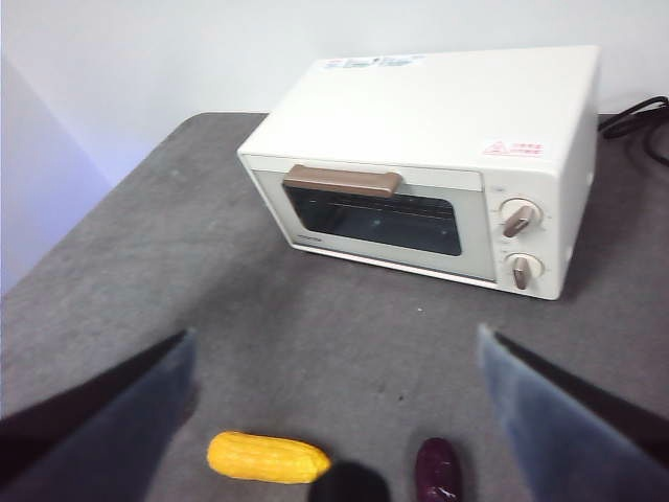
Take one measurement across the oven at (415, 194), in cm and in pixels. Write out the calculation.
Actual size ≈ 26.5 cm
Edge pixels: (413, 272), (420, 55)
Size in pixels = sqrt((420 - 413)^2 + (272 - 55)^2) = 217 px
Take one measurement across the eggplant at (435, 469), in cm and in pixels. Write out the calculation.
Actual size ≈ 4.2 cm
Edge pixels: (414, 469), (461, 469)
Size in pixels = 461 - 414 = 47 px
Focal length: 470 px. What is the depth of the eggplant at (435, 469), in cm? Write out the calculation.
Distance from the camera = focal length * actual size / size in pixels = 470 * 4.2 / 47 = 42.0 cm
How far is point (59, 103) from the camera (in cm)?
139.0
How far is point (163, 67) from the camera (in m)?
1.080
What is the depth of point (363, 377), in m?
0.540
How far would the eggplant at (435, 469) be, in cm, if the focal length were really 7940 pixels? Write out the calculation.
Distance from the camera = focal length * actual size / size in pixels = 7940 * 4.2 / 47 = 709.5 cm
